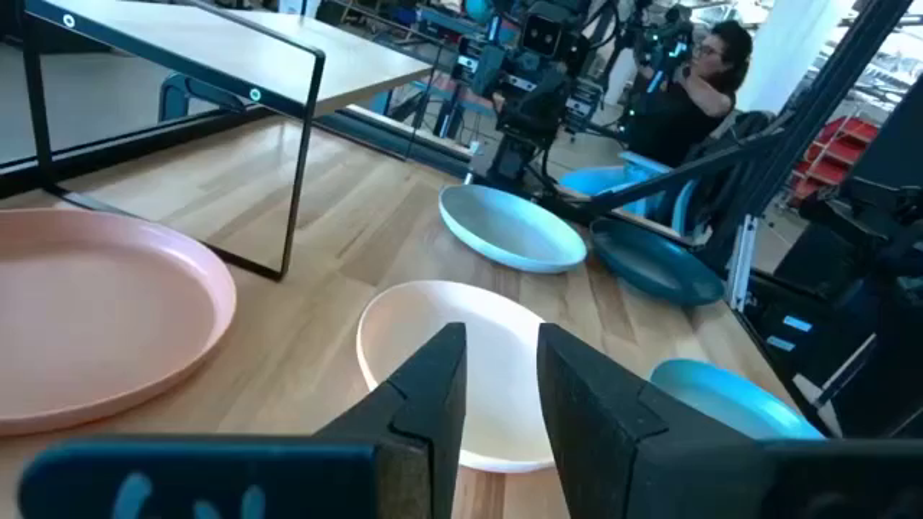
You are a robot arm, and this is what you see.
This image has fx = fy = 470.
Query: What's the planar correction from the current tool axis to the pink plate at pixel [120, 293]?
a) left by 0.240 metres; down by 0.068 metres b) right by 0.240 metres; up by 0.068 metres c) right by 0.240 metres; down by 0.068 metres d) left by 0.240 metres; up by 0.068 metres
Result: a) left by 0.240 metres; down by 0.068 metres
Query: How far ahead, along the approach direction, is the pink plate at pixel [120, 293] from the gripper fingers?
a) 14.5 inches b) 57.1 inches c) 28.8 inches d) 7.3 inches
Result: d) 7.3 inches
